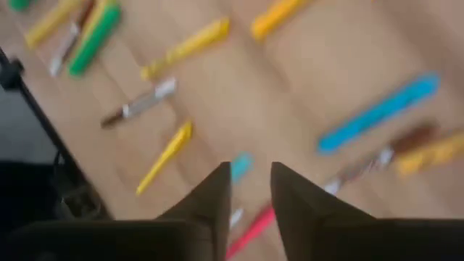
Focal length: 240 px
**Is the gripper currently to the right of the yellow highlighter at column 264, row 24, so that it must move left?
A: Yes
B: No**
B

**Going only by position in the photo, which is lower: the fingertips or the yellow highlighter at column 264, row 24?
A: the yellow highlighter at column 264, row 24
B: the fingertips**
B

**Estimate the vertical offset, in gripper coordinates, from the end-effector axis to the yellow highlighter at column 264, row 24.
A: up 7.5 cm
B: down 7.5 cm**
A

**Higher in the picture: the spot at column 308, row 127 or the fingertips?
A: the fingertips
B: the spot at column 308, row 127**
B

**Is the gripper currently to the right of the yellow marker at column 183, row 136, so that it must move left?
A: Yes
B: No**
A

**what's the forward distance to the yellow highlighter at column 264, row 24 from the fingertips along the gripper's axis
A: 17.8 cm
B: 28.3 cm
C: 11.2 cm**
A

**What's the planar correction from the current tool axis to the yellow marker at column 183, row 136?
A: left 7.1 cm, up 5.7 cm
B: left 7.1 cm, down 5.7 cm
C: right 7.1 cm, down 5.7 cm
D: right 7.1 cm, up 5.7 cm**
B

